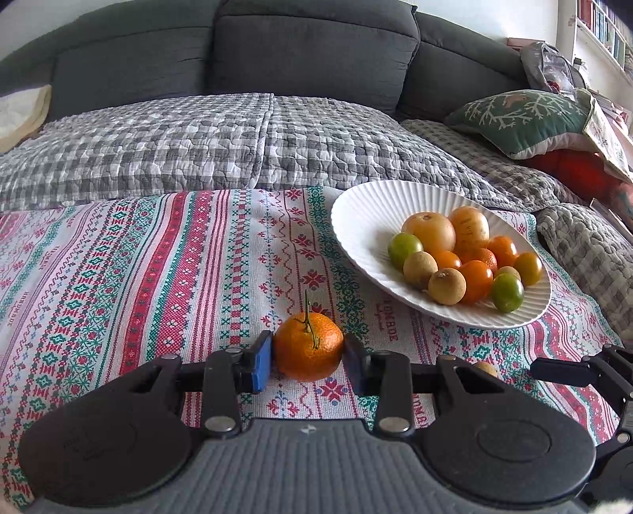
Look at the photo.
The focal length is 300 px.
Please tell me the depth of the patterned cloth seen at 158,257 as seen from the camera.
22.6 cm
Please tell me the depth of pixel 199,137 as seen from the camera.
31.7 cm
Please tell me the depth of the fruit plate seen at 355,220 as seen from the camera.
25.7 cm
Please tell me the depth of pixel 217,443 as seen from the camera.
5.4 cm
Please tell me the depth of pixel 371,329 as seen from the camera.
19.6 cm
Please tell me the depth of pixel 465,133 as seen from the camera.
63.7 cm
